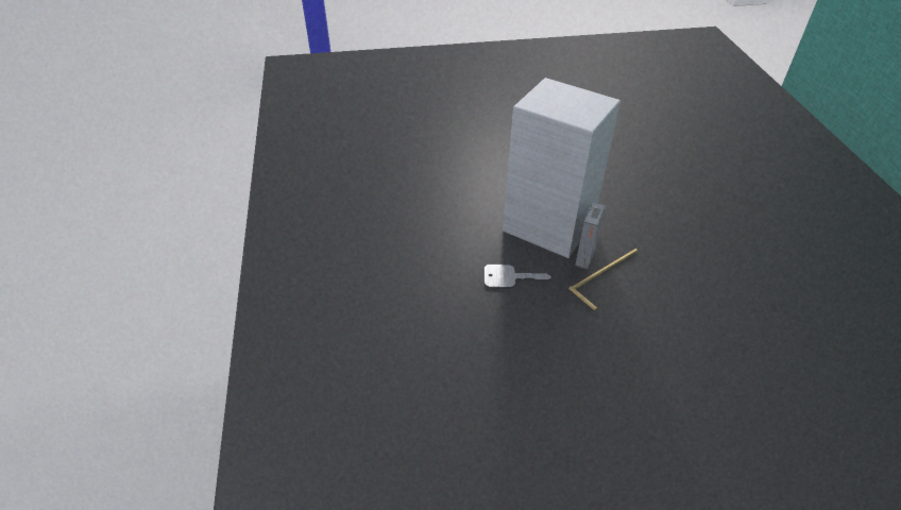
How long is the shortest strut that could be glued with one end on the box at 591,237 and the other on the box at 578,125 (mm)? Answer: 5 mm
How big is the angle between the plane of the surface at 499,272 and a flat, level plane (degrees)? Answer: 0 degrees
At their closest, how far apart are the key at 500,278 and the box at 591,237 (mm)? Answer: 28 mm
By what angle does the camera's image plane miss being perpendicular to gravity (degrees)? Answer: 46 degrees
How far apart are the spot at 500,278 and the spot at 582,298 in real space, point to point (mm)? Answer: 72 mm
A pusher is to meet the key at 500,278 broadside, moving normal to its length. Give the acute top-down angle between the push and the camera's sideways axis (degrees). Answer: 89 degrees
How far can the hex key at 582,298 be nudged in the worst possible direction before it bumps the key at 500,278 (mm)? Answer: 19 mm
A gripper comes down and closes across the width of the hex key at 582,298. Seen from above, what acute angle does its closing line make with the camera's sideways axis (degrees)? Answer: 53 degrees
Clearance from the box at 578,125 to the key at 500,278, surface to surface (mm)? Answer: 30 mm
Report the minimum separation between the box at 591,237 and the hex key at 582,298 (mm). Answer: 7 mm
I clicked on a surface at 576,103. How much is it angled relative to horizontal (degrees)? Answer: 0 degrees
